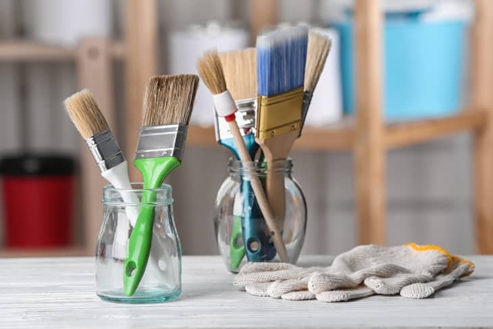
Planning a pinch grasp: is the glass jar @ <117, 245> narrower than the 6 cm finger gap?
no
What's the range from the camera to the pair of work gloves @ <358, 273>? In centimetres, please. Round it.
120 cm
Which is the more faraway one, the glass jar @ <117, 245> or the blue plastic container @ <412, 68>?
the blue plastic container
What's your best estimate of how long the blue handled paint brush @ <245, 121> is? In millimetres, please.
222 mm
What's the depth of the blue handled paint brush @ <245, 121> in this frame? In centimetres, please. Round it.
127 cm
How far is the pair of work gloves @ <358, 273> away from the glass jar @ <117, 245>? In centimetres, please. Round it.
24 cm
